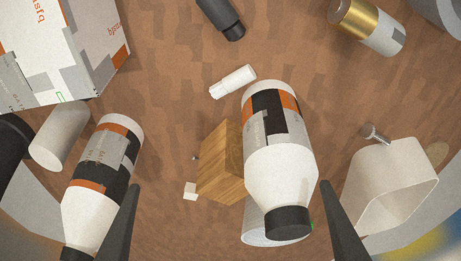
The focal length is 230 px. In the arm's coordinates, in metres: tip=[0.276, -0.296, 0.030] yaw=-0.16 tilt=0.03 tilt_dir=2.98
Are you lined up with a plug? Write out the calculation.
Plug: pixel (232, 81)
Going straight down, the gripper lands at: (230, 85)
Error right in the picture ≈ 0.002 m
Error up in the picture ≈ 0.003 m
Picture right, in the arm's axes = (cos(yaw), sin(yaw)) = (cos(-0.16), sin(-0.16)) = (0.987, -0.159)
Picture up, in the arm's axes = (-sin(yaw), cos(yaw)) = (0.159, 0.987)
Move = error right × picture right + error up × picture up = 0.002 × (0.987, -0.159) + 0.003 × (0.159, 0.987) = (0.002, 0.003) m
Goal = tip + move = (0.276, -0.296) + (0.002, 0.003) = (0.278, -0.293) m
Length of the move = √(0.002² + 0.003²) = 0.004 m
Lined up (within 0.02 m)? 0.004 < 0.02, so yes
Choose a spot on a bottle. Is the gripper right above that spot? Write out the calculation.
Bottle: pixel (278, 159)
Going straight down, the gripper lands at: (230, 85)
Error right in the picture ≈ 0.031 m
Error up in the picture ≈ -0.002 m
Picture right, in the arm's axes = (cos(yaw), sin(yaw)) = (cos(-0.16), sin(-0.16)) = (0.987, -0.159)
Picture up, in the arm's axes = (-sin(yaw), cos(yaw)) = (0.159, 0.987)
Move = error right × picture right + error up × picture up = 0.031 × (0.987, -0.159) + (-0.002) × (0.159, 0.987) = (0.030, -0.007) m
Goal = tip + move = (0.276, -0.296) + (0.030, -0.007) = (0.306, -0.303) m
Length of the move = √(0.030² + (-0.007)²) = 0.031 m
Lined up (within 0.02 m)? 0.031 ≥ 0.02, so no
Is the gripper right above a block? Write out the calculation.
Block: pixel (222, 165)
Going straight down, the gripper lands at: (230, 85)
Error right in the picture ≈ -0.007 m
Error up in the picture ≈ -0.052 m
Picture right, in the arm's axes = (cos(yaw), sin(yaw)) = (cos(-0.16), sin(-0.16)) = (0.987, -0.159)
Picture up, in the arm's axes = (-sin(yaw), cos(yaw)) = (0.159, 0.987)
Move = error right × picture right + error up × picture up = -0.007 × (0.987, -0.159) + (-0.052) × (0.159, 0.987) = (-0.015, -0.050) m
Goal = tip + move = (0.276, -0.296) + (-0.015, -0.050) = (0.261, -0.346) m
Length of the move = √((-0.015)² + (-0.050)²) = 0.052 m
Lined up (within 0.02 m)? 0.052 ≥ 0.02, so no
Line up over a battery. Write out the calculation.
Battery: pixel (367, 25)
Going straight down, the gripper lands at: (230, 85)
Error right in the picture ≈ 0.097 m
Error up in the picture ≈ 0.069 m
Picture right, in the arm's axes = (cos(yaw), sin(yaw)) = (cos(-0.16), sin(-0.16)) = (0.987, -0.159)
Picture up, in the arm's axes = (-sin(yaw), cos(yaw)) = (0.159, 0.987)
Move = error right × picture right + error up × picture up = 0.097 × (0.987, -0.159) + 0.069 × (0.159, 0.987) = (0.107, 0.053) m
Goal = tip + move = (0.276, -0.296) + (0.107, 0.053) = (0.383, -0.243) m
Length of the move = √(0.107² + 0.053²) = 0.119 m
Lined up before moving (within 0.02 m)? 0.119 ≥ 0.02, so no
